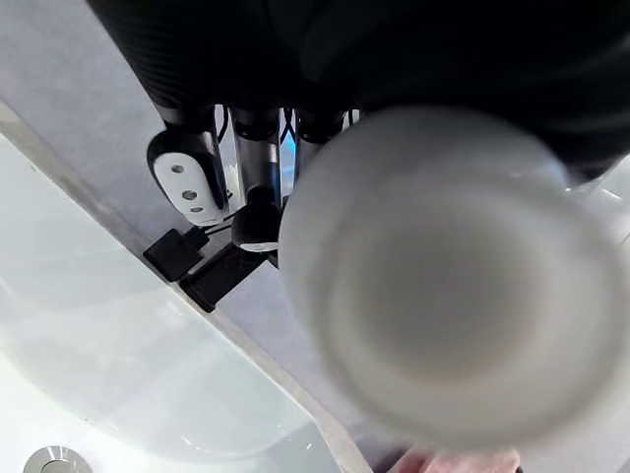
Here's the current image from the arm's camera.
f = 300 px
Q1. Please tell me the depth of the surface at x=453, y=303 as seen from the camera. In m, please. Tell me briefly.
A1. 0.065 meters or so.

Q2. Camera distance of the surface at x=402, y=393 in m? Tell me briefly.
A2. Depth: 0.072 meters.

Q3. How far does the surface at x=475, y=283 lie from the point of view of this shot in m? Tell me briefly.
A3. About 0.064 meters from the camera.

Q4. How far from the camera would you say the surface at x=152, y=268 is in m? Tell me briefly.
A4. It's 0.283 meters away.

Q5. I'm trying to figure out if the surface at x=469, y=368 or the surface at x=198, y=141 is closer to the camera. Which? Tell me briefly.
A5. Going with the surface at x=469, y=368.

